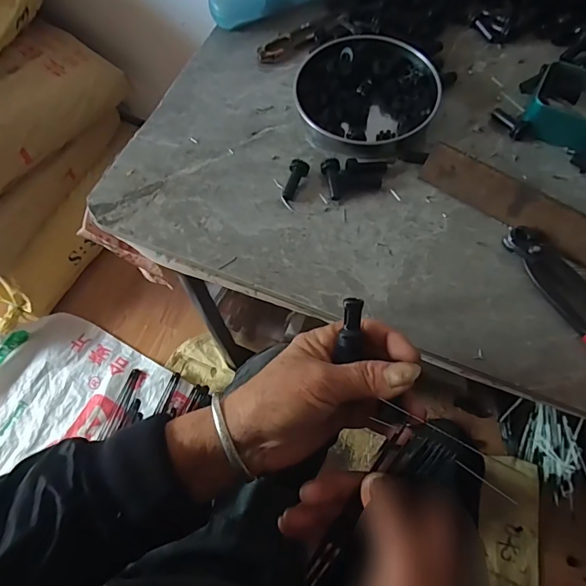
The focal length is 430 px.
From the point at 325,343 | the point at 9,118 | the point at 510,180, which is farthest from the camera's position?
the point at 9,118

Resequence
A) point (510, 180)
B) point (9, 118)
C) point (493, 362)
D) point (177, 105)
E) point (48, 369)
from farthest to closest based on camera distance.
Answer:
1. point (48, 369)
2. point (9, 118)
3. point (177, 105)
4. point (510, 180)
5. point (493, 362)

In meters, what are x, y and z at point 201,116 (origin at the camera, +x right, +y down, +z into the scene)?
(-0.096, -0.185, 0.450)

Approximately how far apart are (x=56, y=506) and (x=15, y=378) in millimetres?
1082

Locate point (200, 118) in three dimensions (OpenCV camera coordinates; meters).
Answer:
(-0.096, -0.182, 0.449)

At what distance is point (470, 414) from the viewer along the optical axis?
104.7cm

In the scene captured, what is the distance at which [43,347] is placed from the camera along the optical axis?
1.146 meters

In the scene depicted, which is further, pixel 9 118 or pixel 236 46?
pixel 9 118

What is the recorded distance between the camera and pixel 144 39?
3.738 ft

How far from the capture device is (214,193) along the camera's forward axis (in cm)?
40.6

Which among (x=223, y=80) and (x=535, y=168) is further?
(x=223, y=80)

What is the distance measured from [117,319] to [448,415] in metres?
0.917

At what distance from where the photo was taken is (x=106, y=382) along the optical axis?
111.8 centimetres

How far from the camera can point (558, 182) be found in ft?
1.331

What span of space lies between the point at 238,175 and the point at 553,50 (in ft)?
1.267

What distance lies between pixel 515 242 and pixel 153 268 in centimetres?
40.1

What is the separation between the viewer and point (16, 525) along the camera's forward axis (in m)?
0.231

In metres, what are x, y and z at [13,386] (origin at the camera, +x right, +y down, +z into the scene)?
(-0.727, 0.243, 1.123)

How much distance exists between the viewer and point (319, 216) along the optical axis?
1.294ft

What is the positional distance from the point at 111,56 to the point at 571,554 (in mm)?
1613

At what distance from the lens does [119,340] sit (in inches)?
46.01

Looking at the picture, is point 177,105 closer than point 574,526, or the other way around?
point 177,105

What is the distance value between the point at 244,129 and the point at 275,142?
3.6cm
